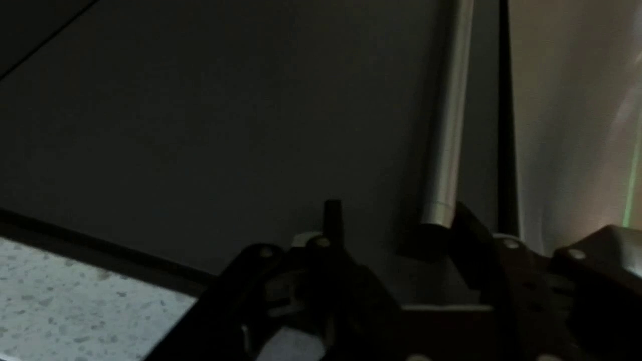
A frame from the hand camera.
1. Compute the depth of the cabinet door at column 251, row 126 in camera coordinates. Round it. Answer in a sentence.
The cabinet door at column 251, row 126 appears at a camera distance of 20 centimeters.
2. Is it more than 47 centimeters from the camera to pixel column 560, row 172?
no
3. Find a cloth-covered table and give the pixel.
I can't spot any cloth-covered table.
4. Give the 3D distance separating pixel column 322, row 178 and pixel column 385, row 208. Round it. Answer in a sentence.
The 3D distance between pixel column 322, row 178 and pixel column 385, row 208 comes to 4 centimeters.
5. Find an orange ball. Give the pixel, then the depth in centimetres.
I don't see an orange ball.
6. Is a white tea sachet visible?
no
